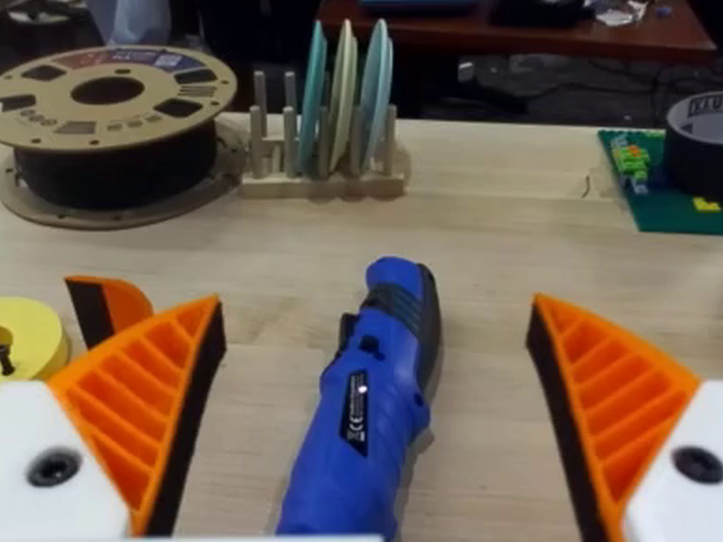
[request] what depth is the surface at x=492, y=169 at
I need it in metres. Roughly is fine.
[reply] Around 0.57 metres.
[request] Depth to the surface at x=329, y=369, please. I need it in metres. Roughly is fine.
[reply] Around 0.34 metres.
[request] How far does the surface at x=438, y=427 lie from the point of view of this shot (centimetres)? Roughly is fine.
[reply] Around 36 centimetres.
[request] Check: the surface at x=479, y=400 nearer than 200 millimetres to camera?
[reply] No.
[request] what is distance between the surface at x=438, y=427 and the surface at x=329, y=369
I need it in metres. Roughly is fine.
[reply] Around 0.07 metres.
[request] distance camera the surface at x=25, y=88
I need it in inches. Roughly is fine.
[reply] Around 21 inches.
